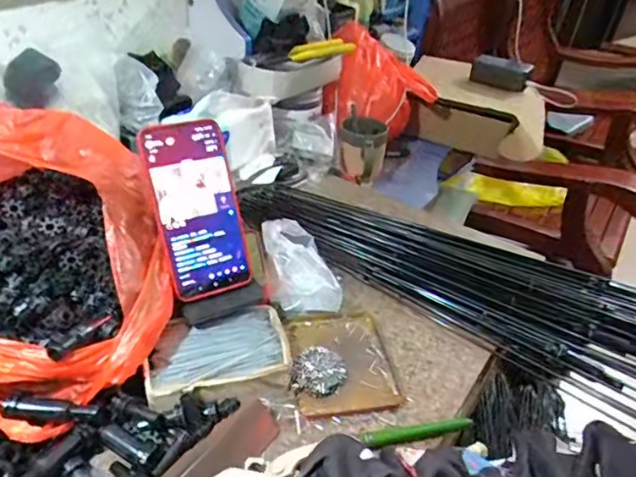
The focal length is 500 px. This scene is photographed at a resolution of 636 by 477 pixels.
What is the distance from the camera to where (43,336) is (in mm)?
414

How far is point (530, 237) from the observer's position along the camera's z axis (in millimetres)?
1626

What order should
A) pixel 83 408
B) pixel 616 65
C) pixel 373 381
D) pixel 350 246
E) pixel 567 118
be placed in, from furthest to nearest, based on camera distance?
pixel 616 65 > pixel 567 118 > pixel 350 246 > pixel 373 381 > pixel 83 408

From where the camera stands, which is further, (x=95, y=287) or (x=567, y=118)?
(x=567, y=118)

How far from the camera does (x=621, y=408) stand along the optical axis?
475mm

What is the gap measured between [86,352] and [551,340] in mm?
453

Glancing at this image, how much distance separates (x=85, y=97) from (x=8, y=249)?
283 mm

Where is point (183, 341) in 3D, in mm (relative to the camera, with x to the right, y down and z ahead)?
(-125, 96, 463)

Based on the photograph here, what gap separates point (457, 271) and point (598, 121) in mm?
1634

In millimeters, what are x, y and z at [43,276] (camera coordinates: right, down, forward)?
(-240, 33, 436)

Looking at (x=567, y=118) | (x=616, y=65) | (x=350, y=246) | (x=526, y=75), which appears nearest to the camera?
(x=350, y=246)

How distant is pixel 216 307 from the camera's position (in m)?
0.484

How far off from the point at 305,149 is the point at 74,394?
522mm

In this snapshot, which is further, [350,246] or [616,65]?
[616,65]

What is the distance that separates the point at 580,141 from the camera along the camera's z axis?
202.4 cm

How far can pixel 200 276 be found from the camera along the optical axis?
1.561 ft

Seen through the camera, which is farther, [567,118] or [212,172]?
[567,118]

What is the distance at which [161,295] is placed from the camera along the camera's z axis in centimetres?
44.4

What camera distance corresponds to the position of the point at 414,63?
1.358 metres

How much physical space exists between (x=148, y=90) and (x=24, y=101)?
0.526 ft

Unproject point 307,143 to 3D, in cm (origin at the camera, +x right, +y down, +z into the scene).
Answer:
(-1.7, -15.6, 81.5)

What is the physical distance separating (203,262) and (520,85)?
95.1 centimetres

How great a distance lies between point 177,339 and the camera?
0.465 metres
